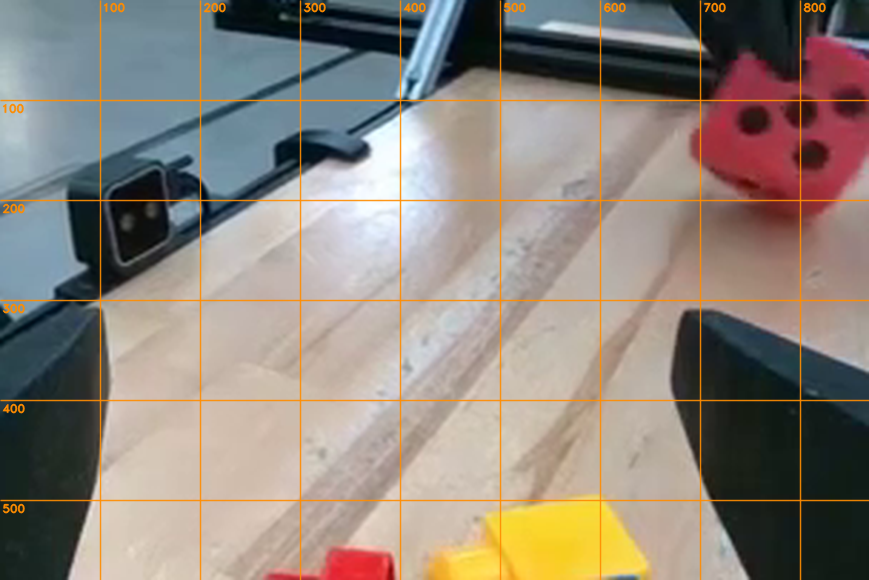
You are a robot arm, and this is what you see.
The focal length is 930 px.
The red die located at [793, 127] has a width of 82 mm.
